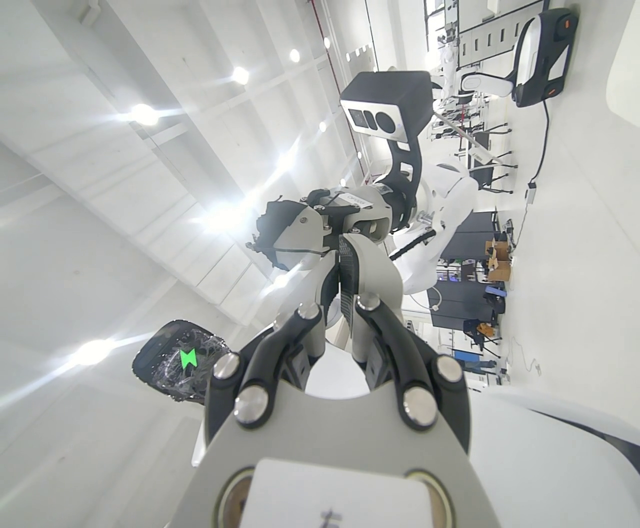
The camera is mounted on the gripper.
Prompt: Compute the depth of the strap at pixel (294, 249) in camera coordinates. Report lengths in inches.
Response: 6.8 inches.

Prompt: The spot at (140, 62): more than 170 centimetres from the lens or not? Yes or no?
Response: Yes.

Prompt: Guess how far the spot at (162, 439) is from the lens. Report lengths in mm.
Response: 3836 millimetres.

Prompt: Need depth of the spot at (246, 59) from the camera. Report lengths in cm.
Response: 486.5 centimetres.

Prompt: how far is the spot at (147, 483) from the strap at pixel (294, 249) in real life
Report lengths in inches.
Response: 240.7 inches.

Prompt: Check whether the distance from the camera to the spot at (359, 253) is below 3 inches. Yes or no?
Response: No.

